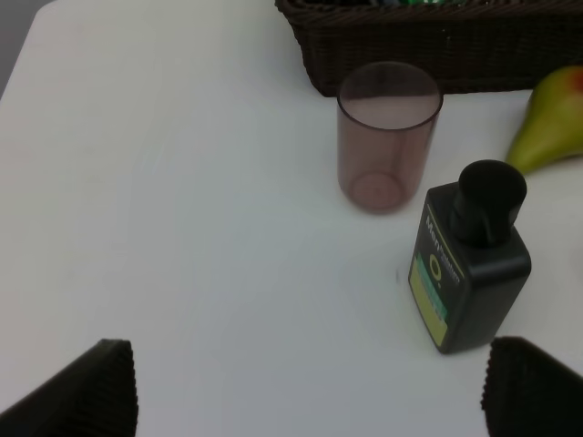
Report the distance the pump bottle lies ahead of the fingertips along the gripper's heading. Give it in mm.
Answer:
136 mm
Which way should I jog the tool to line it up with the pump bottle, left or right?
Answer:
right
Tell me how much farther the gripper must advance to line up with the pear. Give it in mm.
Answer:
293 mm
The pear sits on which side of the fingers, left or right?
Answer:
right
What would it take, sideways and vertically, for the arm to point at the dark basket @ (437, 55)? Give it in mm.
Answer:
109 mm to the right; 25 mm up
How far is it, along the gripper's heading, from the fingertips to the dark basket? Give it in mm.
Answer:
350 mm
